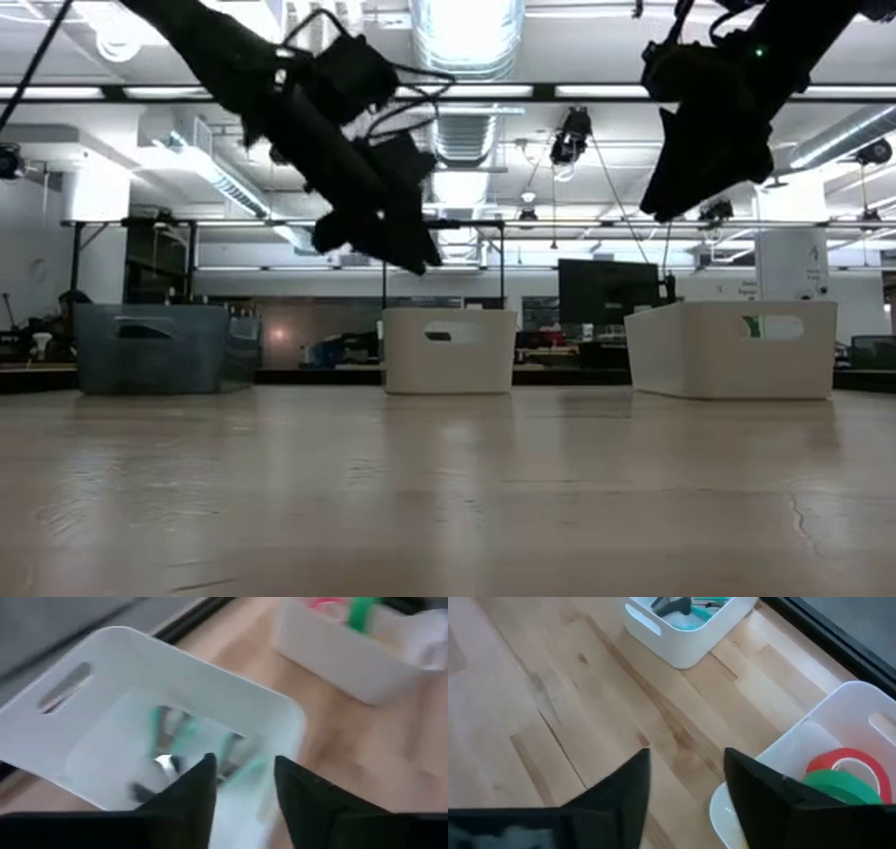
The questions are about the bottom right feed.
Gripper frame: the red-orange roll at column 844, row 763's up/down offset from the tool axis, in meters?
=> 0.053 m down.
Should the TCP slide left or right to align with the green roll at column 844, row 785?
=> Right.
Left/right offset of the red-orange roll at column 844, row 763 with respect to the end effector, in meters?
=> 0.150 m to the right.
